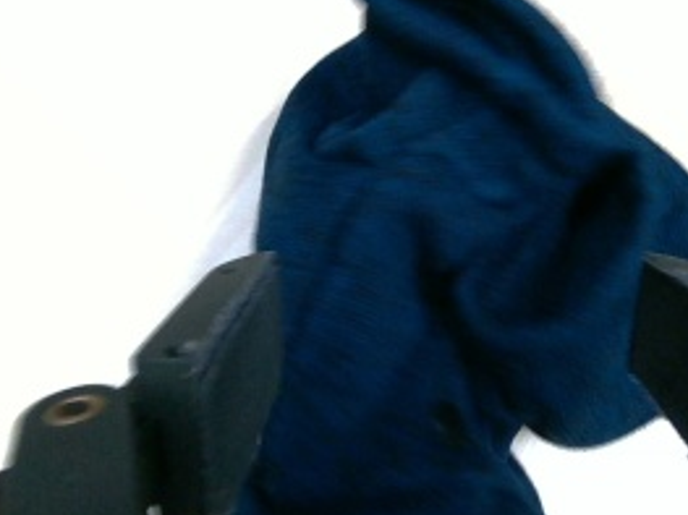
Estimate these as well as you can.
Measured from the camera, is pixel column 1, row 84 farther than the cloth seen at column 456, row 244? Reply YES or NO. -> YES
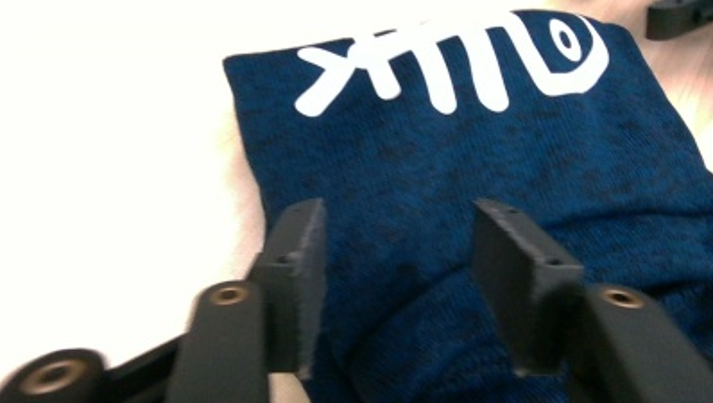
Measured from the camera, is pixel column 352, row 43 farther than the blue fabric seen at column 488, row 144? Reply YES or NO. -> YES
